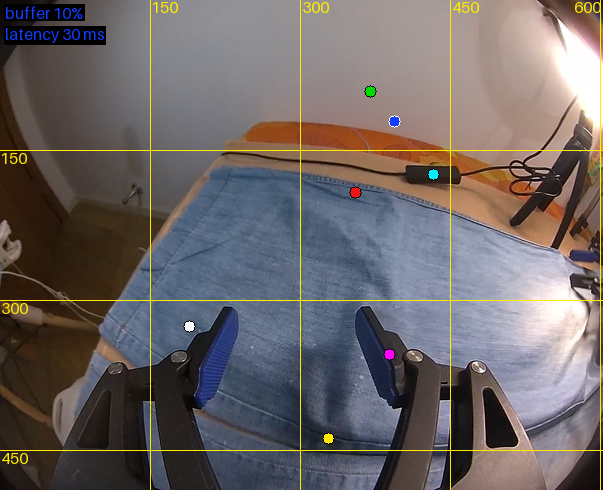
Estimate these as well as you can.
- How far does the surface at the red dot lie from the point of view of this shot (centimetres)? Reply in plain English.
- It's about 19.2 cm away.
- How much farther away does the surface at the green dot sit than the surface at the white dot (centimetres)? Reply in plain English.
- Around 11.9 cm deeper.
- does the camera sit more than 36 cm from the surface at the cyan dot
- No.
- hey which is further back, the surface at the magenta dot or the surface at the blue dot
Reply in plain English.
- That's the surface at the blue dot.
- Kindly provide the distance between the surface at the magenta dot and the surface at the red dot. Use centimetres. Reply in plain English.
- Approximately 15.0 cm.
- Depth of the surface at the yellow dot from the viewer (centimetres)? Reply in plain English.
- 9.1 cm.
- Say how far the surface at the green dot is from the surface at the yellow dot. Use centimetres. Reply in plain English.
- It's about 37.2 cm.
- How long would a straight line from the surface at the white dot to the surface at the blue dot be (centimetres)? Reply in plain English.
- About 35.9 cm apart.
